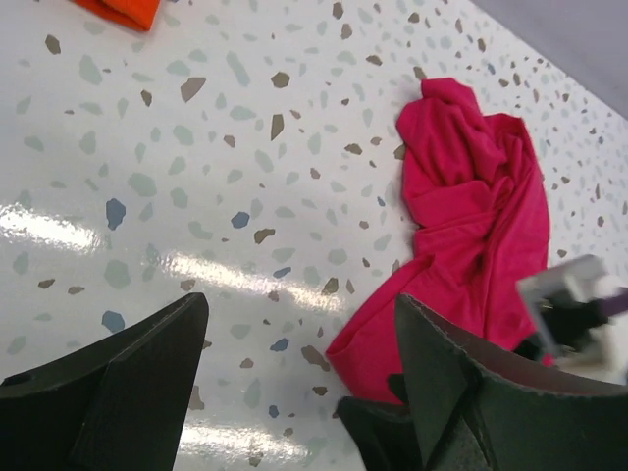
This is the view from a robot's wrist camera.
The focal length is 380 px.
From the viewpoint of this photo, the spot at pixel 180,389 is 0.118 metres away.
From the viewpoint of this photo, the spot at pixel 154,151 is 0.281 metres away.
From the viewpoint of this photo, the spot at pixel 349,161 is 0.361 metres away.
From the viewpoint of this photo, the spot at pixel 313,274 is 0.325 metres away.
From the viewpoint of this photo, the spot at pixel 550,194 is 0.503 metres away.
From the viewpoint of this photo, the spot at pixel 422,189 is 0.388 metres away.
